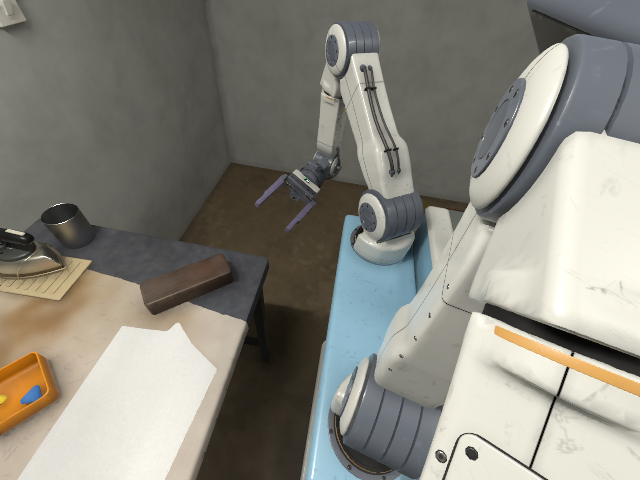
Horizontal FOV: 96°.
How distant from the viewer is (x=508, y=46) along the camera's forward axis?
161.3 cm

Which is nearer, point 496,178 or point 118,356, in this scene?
point 496,178

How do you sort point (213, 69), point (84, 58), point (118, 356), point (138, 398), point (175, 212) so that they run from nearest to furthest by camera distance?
point (138, 398) < point (118, 356) < point (84, 58) < point (175, 212) < point (213, 69)

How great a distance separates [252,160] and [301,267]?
3.768ft

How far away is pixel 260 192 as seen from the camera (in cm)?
227.1

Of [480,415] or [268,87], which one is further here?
[268,87]

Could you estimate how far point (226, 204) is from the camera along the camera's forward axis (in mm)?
2146

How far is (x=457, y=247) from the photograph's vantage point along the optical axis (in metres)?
0.206

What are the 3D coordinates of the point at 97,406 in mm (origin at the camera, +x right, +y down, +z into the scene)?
(-441, 330, 571)

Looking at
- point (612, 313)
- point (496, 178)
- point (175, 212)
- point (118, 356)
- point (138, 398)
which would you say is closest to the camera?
point (612, 313)

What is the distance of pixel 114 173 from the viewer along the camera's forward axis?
1254 mm

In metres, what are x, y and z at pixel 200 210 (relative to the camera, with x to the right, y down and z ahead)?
(-0.862, -0.213, 2.080)

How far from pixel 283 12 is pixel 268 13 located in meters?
0.091

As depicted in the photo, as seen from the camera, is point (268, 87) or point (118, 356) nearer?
point (118, 356)

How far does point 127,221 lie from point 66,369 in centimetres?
93.9

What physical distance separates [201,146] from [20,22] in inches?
45.04

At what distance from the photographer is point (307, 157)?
2.341m

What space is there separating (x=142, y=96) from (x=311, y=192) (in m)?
1.144

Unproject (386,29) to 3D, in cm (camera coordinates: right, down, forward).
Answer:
(38.0, -120.2, 164.6)

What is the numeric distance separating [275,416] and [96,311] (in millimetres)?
905

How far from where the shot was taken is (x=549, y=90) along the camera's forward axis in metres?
0.118

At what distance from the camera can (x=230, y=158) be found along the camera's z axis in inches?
97.24

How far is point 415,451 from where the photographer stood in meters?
0.297
